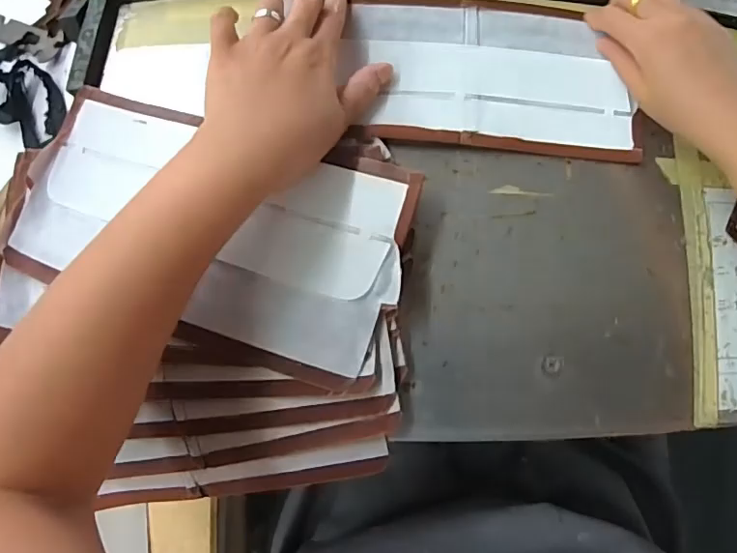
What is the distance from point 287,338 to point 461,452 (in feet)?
0.79

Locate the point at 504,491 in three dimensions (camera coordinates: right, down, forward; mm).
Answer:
(113, 181, 470)

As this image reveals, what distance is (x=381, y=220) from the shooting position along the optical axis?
314mm

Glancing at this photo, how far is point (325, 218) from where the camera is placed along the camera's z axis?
316 millimetres

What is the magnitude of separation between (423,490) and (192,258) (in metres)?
0.31

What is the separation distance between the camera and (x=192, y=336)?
0.31 m

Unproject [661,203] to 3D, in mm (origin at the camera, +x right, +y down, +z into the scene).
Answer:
(181, -45, 335)

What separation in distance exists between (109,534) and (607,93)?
508 mm

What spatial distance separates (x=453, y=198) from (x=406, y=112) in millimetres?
58

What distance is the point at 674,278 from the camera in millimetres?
327

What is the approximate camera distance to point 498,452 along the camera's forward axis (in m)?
0.48

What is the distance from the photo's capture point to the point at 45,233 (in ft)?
1.04

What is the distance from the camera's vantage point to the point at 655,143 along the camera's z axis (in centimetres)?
34.0

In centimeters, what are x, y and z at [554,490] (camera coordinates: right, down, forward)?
(15.6, 18.3, 46.5)

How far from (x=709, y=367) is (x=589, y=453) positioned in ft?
0.64

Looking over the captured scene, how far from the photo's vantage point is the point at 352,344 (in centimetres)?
30.7

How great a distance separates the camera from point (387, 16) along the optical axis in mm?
354

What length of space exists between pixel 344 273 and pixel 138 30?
0.771ft
